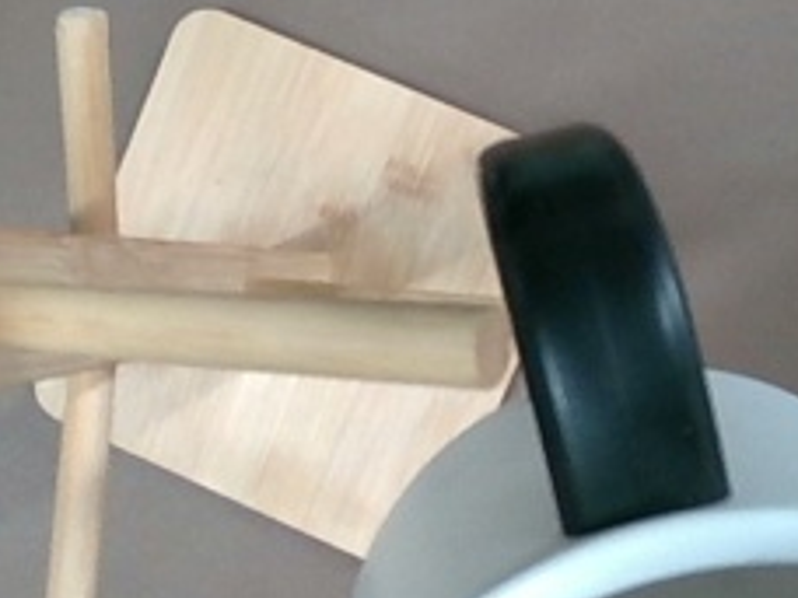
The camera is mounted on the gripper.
What's the overall length of the black loop handle? In cm, please. Don't use digits. Answer: four centimetres
Please report the distance between the lens and the black loop handle. In cm, please. Don't use digits. Answer: twelve centimetres
